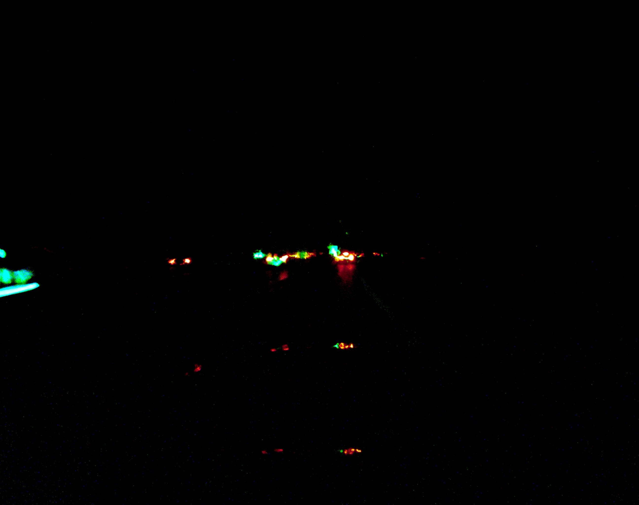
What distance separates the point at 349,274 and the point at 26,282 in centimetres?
1735

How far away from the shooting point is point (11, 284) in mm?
11545

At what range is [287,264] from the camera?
21748mm

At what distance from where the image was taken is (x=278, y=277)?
49.4 feet

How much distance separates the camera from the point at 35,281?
1259 centimetres

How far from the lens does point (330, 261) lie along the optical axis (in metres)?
68.9

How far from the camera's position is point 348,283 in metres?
11.6

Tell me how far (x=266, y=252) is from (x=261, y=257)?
67 cm

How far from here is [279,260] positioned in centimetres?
2159

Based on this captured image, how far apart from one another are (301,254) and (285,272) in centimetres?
3656

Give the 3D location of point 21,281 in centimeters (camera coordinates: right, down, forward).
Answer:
(-1513, 149, 1197)

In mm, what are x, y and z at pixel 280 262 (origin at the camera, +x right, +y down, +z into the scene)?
(-3917, 1052, 21529)

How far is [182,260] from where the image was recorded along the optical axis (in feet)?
65.8

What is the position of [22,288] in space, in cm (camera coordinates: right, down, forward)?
(-1441, 177, 1141)

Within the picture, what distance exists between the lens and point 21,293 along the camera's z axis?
373 inches
